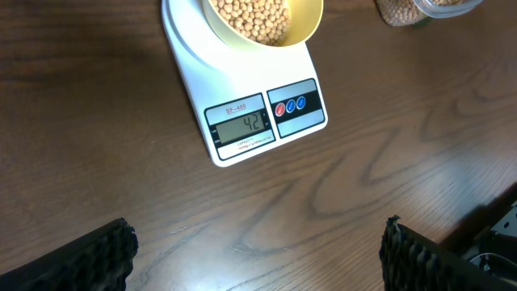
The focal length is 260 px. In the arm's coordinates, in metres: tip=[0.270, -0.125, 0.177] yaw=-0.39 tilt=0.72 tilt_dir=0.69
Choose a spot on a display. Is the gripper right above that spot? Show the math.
Display: pixel (246, 124)
Spot straight below the gripper: (189, 205)
Gap right in the picture ≈ 0.052 m
Gap up in the picture ≈ 0.084 m
Picture right, in the arm's axes = (cos(yaw), sin(yaw)) = (cos(-0.39), sin(-0.39)) = (0.925, -0.380)
Picture up, in the arm's axes = (-sin(yaw), cos(yaw)) = (0.380, 0.925)
Move = gap right · picture right + gap up · picture up = 0.052 · (0.925, -0.380) + 0.084 · (0.380, 0.925) = (0.080, 0.058) m
Target = tip + move = (0.270, -0.125) + (0.080, 0.058) = (0.350, -0.067) m
Length of the move = √(0.080² + 0.058²) = 0.099 m
Lined up (within 0.02 m)? 0.099 ≥ 0.02, so no
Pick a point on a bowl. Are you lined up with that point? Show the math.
Bowl: pixel (304, 27)
Spot straight below the gripper: (189, 205)
Gap right in the picture ≈ 0.092 m
Gap up in the picture ≈ 0.175 m
Picture right, in the arm's axes = (cos(yaw), sin(yaw)) = (cos(-0.39), sin(-0.39)) = (0.925, -0.380)
Picture up, in the arm's axes = (-sin(yaw), cos(yaw)) = (0.380, 0.925)
Move = gap right · picture right + gap up · picture up = 0.092 · (0.925, -0.380) + 0.175 · (0.380, 0.925) = (0.152, 0.127) m
Target = tip + move = (0.270, -0.125) + (0.152, 0.127) = (0.422, 0.002) m
Length of the move = √(0.152² + 0.127²) = 0.198 m
Lined up (within 0.02 m)? 0.198 ≥ 0.02, so no
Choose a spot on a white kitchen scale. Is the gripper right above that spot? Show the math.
White kitchen scale: pixel (254, 89)
Spot straight below the gripper: (189, 205)
Gap right in the picture ≈ 0.058 m
Gap up in the picture ≈ 0.122 m
Picture right, in the arm's axes = (cos(yaw), sin(yaw)) = (cos(-0.39), sin(-0.39)) = (0.925, -0.380)
Picture up, in the arm's axes = (-sin(yaw), cos(yaw)) = (0.380, 0.925)
Move = gap right · picture right + gap up · picture up = 0.058 · (0.925, -0.380) + 0.122 · (0.380, 0.925) = (0.100, 0.091) m
Target = tip + move = (0.270, -0.125) + (0.100, 0.091) = (0.370, -0.034) m
Length of the move = √(0.100² + 0.091²) = 0.135 m
Lined up (within 0.02 m)? 0.135 ≥ 0.02, so no
